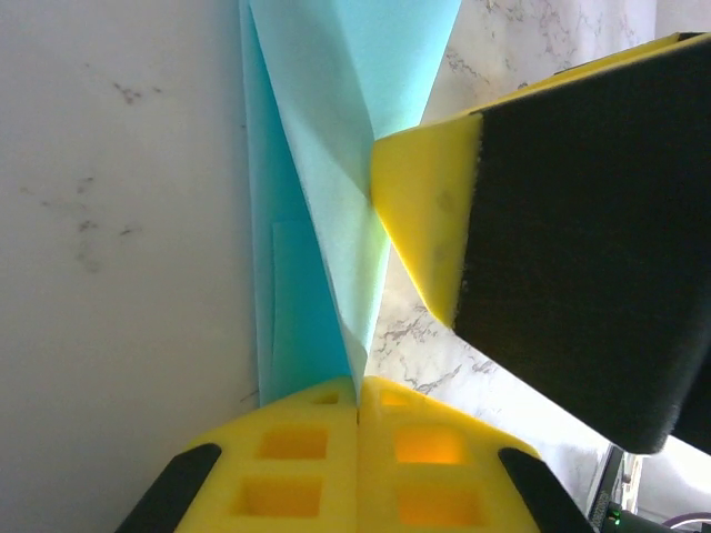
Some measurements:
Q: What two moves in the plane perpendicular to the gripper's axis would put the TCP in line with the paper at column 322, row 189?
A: 0.7 centimetres to the left, 4.4 centimetres up
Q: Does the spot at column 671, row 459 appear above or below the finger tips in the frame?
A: below
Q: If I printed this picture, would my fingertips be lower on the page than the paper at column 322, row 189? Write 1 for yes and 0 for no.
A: 1
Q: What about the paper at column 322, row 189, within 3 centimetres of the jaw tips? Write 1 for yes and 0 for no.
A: 0
